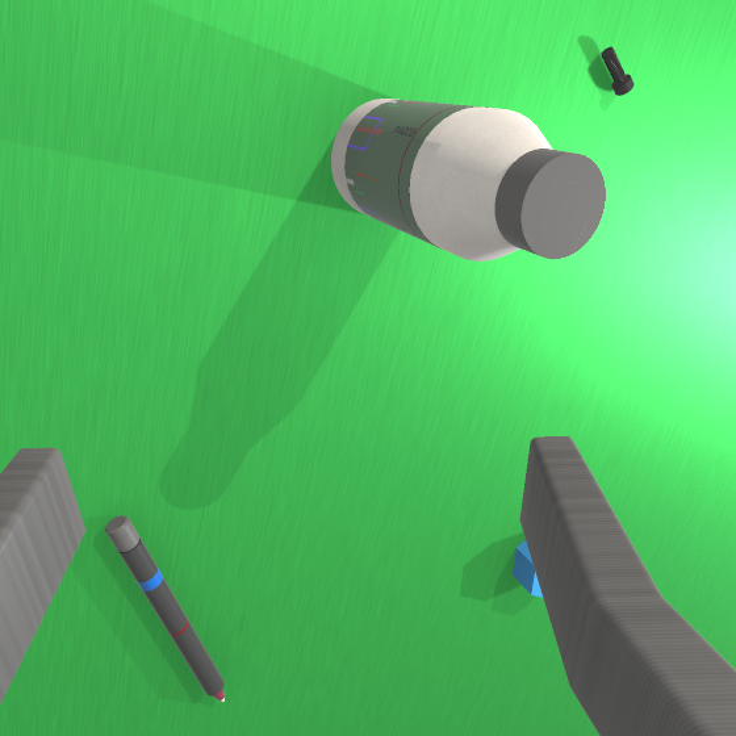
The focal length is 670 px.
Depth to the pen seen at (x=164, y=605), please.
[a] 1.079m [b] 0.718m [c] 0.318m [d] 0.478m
[c] 0.318m
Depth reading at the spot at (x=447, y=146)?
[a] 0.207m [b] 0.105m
[a] 0.207m
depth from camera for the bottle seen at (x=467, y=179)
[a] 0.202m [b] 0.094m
[a] 0.202m
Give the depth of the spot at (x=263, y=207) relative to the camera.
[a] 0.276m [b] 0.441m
[a] 0.276m
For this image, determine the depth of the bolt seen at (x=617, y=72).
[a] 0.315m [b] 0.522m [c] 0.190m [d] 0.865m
[a] 0.315m
